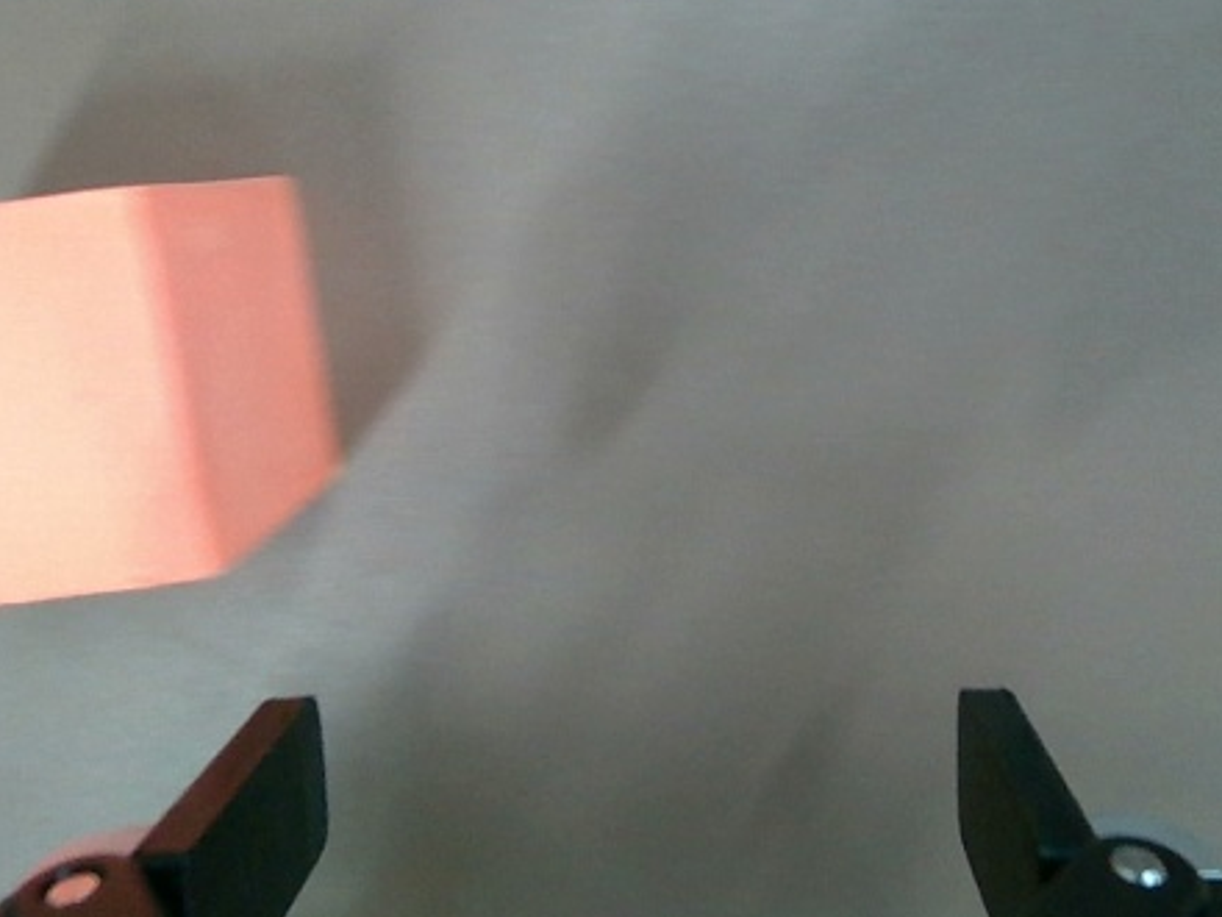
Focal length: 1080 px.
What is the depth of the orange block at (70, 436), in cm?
16.9
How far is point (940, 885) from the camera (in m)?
0.236
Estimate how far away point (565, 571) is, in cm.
22.7
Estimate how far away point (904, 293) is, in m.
0.216
